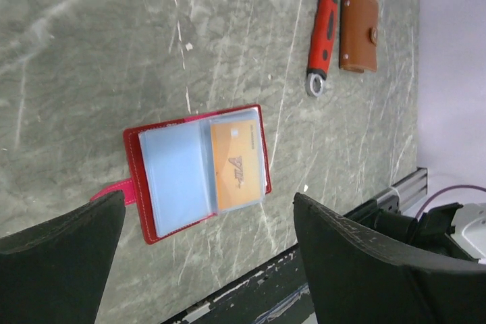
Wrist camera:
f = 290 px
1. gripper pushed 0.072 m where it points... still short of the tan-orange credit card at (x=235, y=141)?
yes
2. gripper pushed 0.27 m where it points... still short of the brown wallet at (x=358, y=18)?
yes
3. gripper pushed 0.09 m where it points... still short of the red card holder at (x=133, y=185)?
no
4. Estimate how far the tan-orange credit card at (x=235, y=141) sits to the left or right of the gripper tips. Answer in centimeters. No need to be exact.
2 cm to the right
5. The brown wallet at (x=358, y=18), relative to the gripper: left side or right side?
right
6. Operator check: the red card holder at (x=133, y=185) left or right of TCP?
left
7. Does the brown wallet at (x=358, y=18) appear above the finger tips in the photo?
yes
